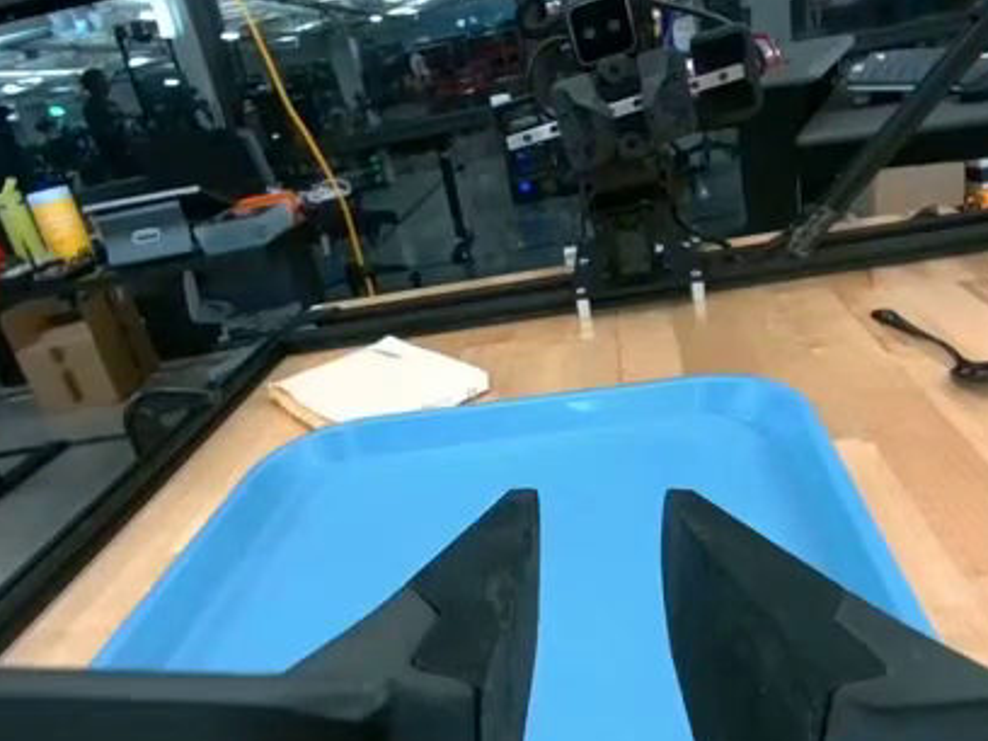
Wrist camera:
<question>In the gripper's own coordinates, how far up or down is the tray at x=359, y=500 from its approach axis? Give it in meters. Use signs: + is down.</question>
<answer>0.18</answer>
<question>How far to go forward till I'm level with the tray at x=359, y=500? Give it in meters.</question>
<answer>0.35</answer>
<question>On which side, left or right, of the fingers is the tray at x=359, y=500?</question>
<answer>left</answer>
